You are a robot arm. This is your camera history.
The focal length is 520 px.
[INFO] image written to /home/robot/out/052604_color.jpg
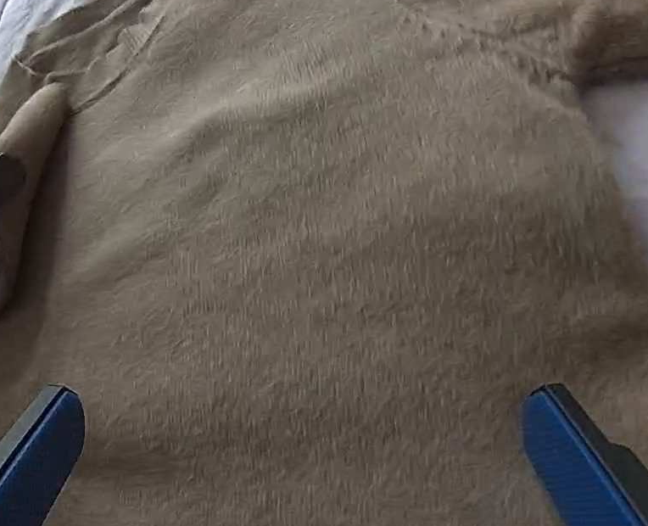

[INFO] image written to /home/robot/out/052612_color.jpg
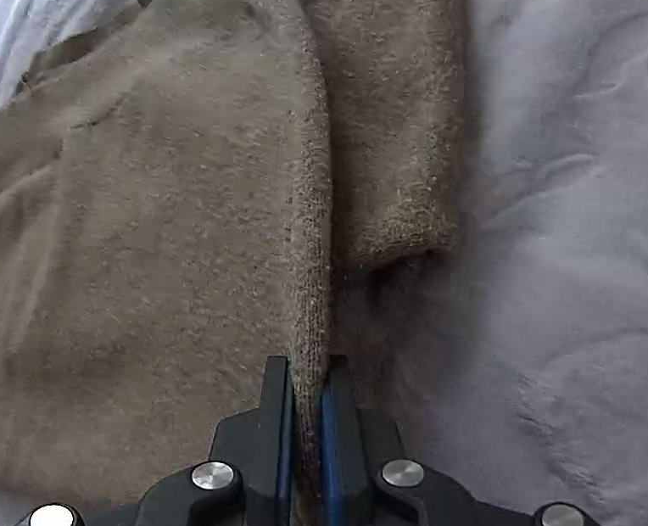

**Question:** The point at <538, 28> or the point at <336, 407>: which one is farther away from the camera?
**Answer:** the point at <538, 28>

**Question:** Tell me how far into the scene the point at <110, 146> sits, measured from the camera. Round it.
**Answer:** 9 in

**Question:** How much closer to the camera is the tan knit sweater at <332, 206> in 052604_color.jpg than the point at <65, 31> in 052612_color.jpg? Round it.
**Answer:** 7 in

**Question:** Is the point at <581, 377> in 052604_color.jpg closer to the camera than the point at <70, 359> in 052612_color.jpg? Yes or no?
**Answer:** yes

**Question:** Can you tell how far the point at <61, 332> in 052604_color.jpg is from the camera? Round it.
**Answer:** 7 in

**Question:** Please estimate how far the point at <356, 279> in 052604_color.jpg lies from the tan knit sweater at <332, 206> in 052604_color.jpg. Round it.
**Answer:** 1 in

